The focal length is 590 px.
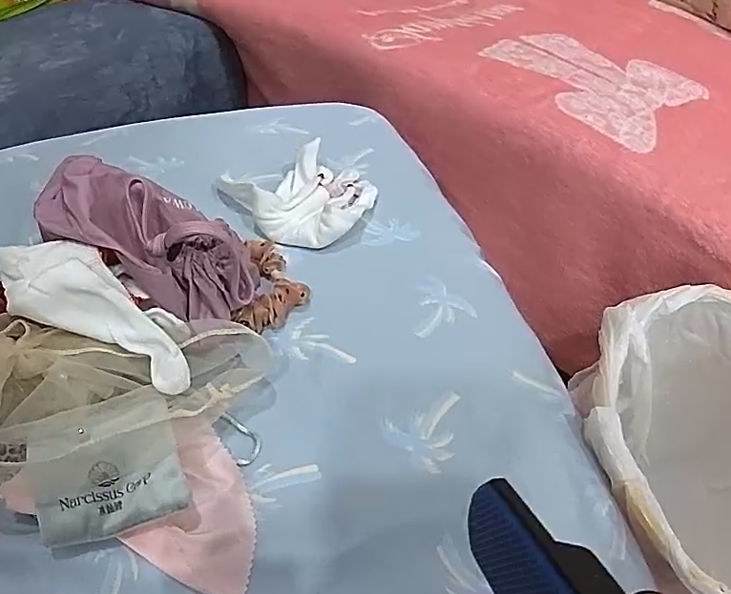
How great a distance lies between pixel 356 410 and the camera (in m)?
0.318

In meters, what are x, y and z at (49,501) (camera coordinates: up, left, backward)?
(-0.095, 0.141, -0.228)

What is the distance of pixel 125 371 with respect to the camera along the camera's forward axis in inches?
10.65

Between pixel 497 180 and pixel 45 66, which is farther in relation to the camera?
pixel 45 66

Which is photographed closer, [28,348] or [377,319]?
[28,348]

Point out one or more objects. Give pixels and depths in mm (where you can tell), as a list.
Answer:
- crumpled white tissue (308,202): 422 mm
- grey labelled pouch (113,502): 237 mm
- pink cloth (208,545): 244 mm
- mauve garment (151,231): 318 mm
- beige mesh pouch (27,393)

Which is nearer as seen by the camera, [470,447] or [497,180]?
[470,447]

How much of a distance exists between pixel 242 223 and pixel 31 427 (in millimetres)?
228

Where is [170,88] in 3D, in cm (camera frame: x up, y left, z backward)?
(30.1, 26.5, -76.4)

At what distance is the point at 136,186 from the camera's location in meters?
0.305

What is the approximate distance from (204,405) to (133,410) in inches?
1.39

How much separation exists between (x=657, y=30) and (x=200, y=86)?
70.3cm

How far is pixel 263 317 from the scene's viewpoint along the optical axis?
0.348 meters

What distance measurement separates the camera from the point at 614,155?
471mm

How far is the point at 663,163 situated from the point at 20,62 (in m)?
0.822

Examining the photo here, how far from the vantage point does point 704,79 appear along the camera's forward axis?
2.098ft

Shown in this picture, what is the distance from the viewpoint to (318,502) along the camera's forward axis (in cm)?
27.6

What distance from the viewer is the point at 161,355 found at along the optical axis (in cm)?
27.4
